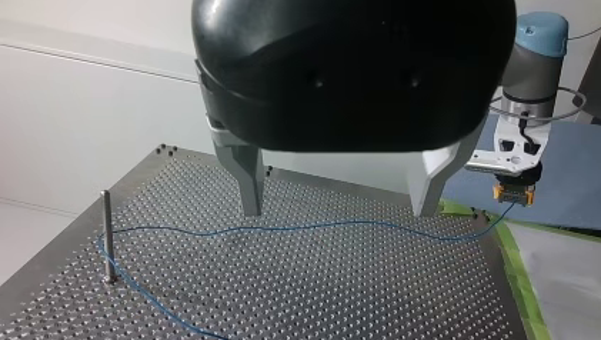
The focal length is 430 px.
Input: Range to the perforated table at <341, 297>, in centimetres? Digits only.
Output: 70.1
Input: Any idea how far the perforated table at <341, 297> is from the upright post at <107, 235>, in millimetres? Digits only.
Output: 370
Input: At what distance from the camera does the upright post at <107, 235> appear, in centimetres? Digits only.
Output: 61.9
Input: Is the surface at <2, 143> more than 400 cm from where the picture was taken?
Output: nope
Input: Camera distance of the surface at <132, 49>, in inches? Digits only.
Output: 66.0
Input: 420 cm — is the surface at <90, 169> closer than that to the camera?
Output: yep
